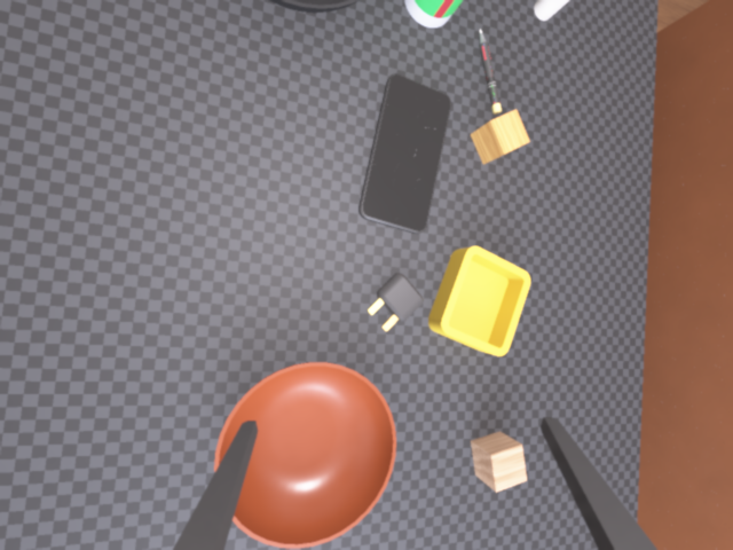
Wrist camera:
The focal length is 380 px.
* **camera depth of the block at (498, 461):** 375 millimeters
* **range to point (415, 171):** 388 millimeters
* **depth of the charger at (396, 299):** 367 millimeters
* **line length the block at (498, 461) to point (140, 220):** 400 millimeters
